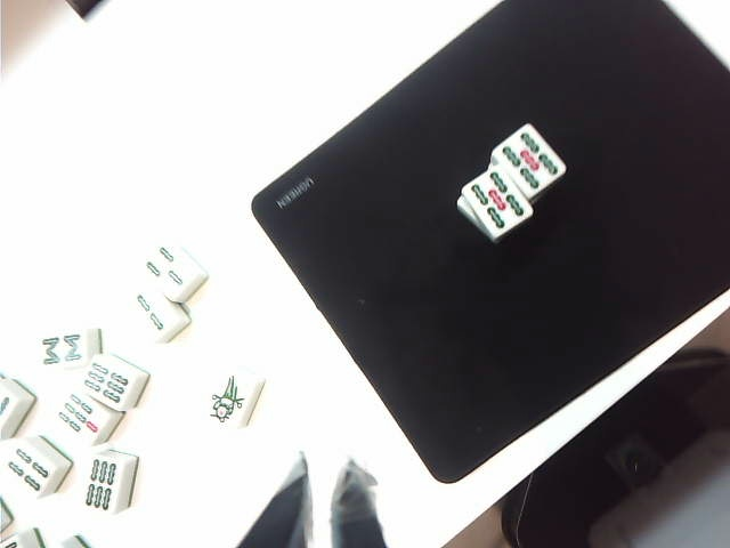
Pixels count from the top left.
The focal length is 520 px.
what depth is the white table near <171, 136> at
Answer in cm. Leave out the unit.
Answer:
47.5
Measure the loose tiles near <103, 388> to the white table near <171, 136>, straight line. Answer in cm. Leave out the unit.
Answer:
22.9
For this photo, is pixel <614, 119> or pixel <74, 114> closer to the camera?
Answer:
pixel <614, 119>
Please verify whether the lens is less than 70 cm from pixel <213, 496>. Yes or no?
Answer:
yes
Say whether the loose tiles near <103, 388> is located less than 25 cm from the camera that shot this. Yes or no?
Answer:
no
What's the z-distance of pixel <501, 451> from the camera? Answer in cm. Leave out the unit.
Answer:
39.5
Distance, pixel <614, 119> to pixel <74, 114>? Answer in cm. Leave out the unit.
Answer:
48.2
